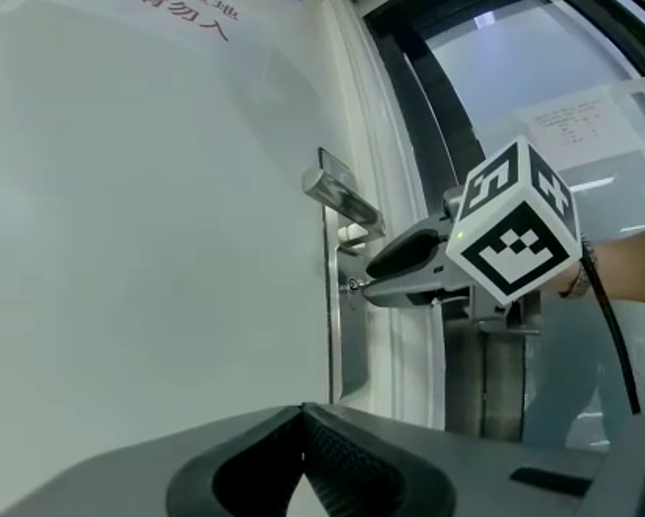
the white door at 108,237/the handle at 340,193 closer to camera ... the white door
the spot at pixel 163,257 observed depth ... 5.6 in
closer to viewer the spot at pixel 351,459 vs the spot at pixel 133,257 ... the spot at pixel 351,459
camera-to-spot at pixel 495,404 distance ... 19.0 in
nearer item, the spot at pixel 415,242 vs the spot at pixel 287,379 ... the spot at pixel 287,379
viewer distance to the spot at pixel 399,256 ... 10.2 in
